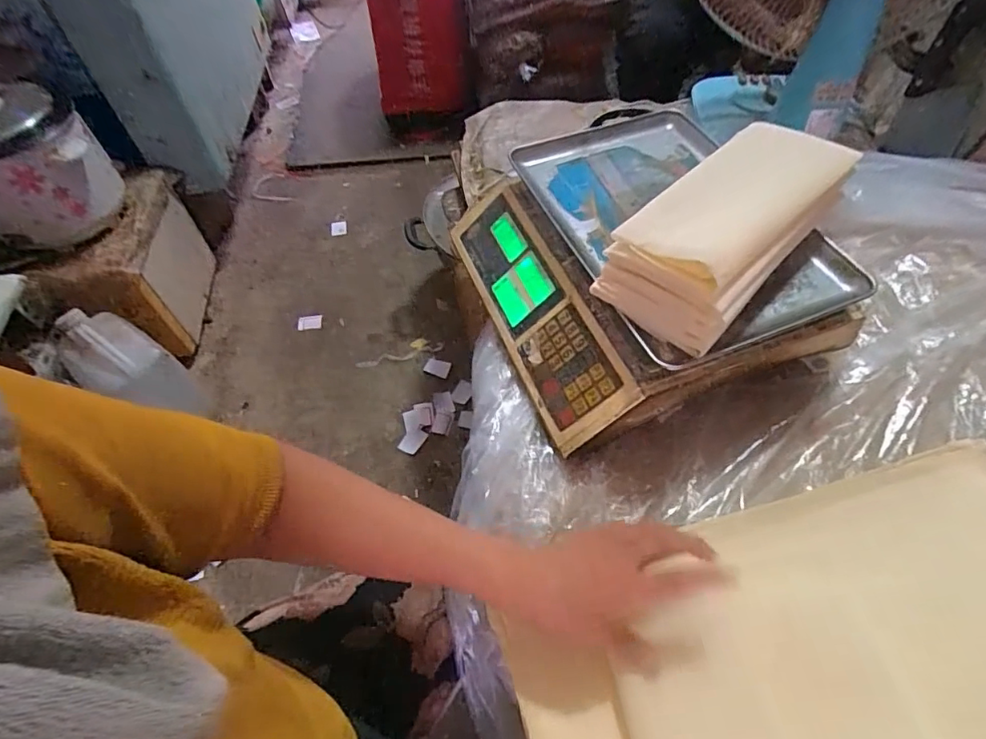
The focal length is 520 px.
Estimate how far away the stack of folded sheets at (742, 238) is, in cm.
48.0
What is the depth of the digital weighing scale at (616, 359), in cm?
57.8
